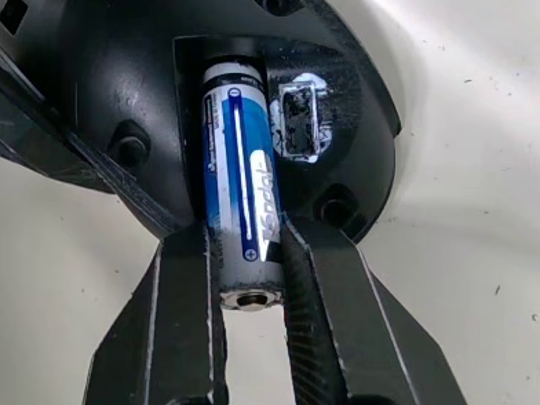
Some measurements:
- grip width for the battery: 0.013m
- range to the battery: 0.098m
